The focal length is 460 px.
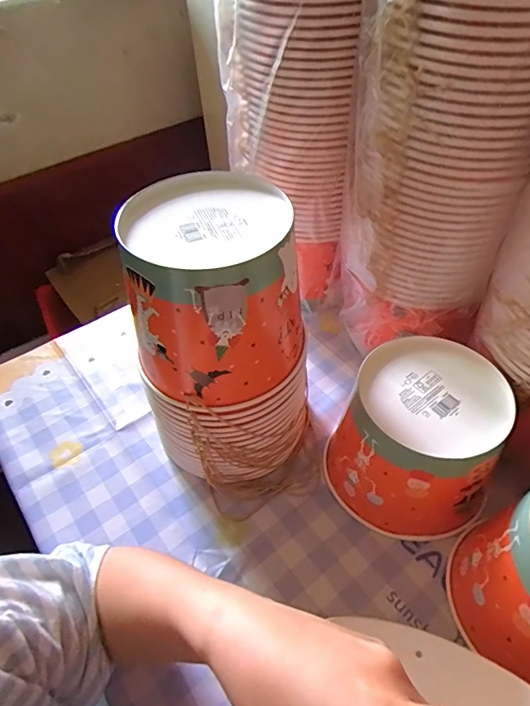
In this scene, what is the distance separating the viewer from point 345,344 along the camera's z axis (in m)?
0.647

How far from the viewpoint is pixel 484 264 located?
0.417 metres

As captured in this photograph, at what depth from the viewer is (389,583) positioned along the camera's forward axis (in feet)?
1.390

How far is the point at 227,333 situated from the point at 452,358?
8.76 inches

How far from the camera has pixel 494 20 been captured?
28.7cm

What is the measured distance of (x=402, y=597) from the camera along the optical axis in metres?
0.416

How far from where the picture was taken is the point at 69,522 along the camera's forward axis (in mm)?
467

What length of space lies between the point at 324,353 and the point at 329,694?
461 millimetres

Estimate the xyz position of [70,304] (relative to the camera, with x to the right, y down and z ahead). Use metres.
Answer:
(-0.448, -0.112, 1.060)

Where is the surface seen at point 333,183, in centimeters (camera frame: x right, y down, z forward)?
(7.3, -18.1, 49.3)

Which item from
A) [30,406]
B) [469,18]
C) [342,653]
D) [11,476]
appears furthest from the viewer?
[30,406]

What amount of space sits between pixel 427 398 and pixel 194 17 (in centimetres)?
104.1

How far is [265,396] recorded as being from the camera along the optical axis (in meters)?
0.403

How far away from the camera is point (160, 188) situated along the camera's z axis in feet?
1.217

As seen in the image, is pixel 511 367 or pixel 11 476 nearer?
pixel 511 367

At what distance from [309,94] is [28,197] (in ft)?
2.474

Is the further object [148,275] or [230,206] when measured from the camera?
[230,206]

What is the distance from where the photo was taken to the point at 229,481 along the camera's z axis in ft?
1.572

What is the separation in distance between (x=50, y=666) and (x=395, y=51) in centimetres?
46.9

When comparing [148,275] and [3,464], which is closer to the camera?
[148,275]

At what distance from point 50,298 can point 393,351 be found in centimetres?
88.5

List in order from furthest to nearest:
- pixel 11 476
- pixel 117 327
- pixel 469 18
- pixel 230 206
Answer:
pixel 117 327
pixel 11 476
pixel 230 206
pixel 469 18

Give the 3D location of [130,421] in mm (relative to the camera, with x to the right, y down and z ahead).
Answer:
(-158, 81, 543)
